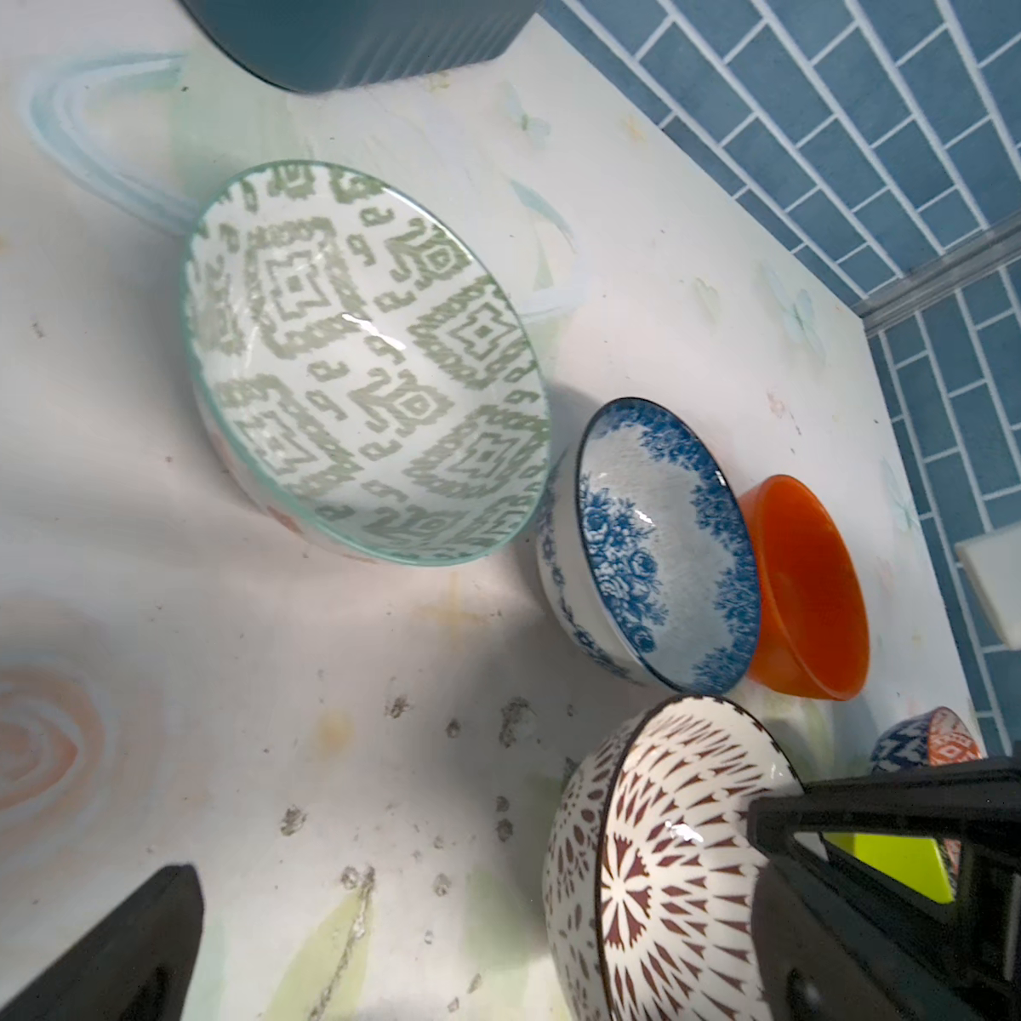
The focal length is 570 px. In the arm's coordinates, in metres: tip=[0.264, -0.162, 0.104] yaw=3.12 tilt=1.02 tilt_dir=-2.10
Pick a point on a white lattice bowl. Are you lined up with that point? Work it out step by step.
White lattice bowl: pixel (653, 863)
Spot straight below the gripper: (272, 833)
Offset right in the picture ≈ 0.135 m
Offset up in the picture ≈ -0.014 m
Picture right, in the arm's axes = (cos(yaw), sin(yaw)) = (cos(3.12), sin(3.12)) = (-1.000, 0.022)
Picture up, in the arm's axes = (-sin(yaw), cos(yaw)) = (-0.022, -1.000)
Move = offset right · picture right + offset up · picture up = 0.135 · (-1.000, 0.022) + (-0.014) · (-0.022, -1.000) = (-0.135, 0.017) m
New position = tip + move = (0.264, -0.162) + (-0.135, 0.017) = (0.129, -0.145) m
Length of the move = √((-0.135)² + 0.017²) = 0.136 m
Lined up (within 0.02 m)? 0.136 ≥ 0.02, so no
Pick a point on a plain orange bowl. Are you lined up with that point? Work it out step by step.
Plain orange bowl: pixel (818, 607)
Spot straight below the gripper: (272, 833)
Offset right in the picture ≈ 0.272 m
Offset up in the picture ≈ 0.095 m
Picture right, in the arm's axes = (cos(yaw), sin(yaw)) = (cos(3.12), sin(3.12)) = (-1.000, 0.022)
Picture up, in the arm's axes = (-sin(yaw), cos(yaw)) = (-0.022, -1.000)
Move = offset right · picture right + offset up · picture up = 0.272 · (-1.000, 0.022) + 0.095 · (-0.022, -1.000) = (-0.274, -0.089) m
New position = tip + move = (0.264, -0.162) + (-0.274, -0.089) = (-0.010, -0.251) m
Length of the move = √((-0.274)² + (-0.089)²) = 0.288 m
Lined up (within 0.02 m)? 0.288 ≥ 0.02, so no
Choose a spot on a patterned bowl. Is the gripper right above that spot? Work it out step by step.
Patterned bowl: pixel (647, 572)
Spot straight below the gripper: (272, 833)
Offset right in the picture ≈ 0.152 m
Offset up in the picture ≈ 0.096 m
Picture right, in the arm's axes = (cos(yaw), sin(yaw)) = (cos(3.12), sin(3.12)) = (-1.000, 0.022)
Picture up, in the arm's axes = (-sin(yaw), cos(yaw)) = (-0.022, -1.000)
Move = offset right · picture right + offset up · picture up = 0.152 · (-1.000, 0.022) + 0.096 · (-0.022, -1.000) = (-0.154, -0.093) m
New position = tip + move = (0.264, -0.162) + (-0.154, -0.093) = (0.110, -0.255) m
Length of the move = √((-0.154)² + (-0.093)²) = 0.180 m
Lined up (within 0.02 m)? 0.180 ≥ 0.02, so no
